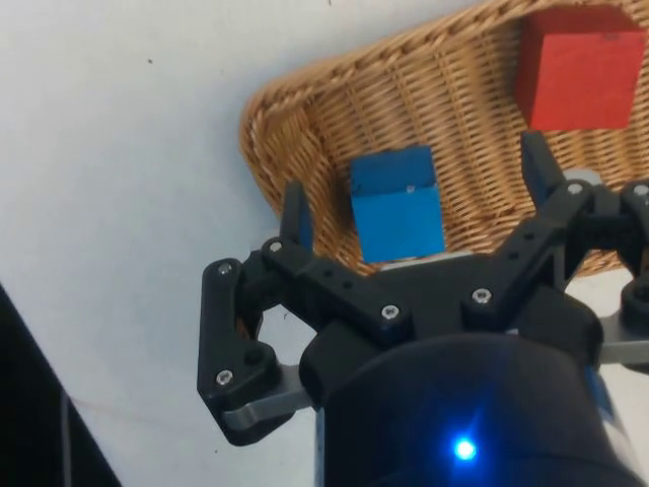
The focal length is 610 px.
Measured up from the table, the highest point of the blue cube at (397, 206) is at 69 millimeters.
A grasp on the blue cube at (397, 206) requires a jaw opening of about 48 millimeters.
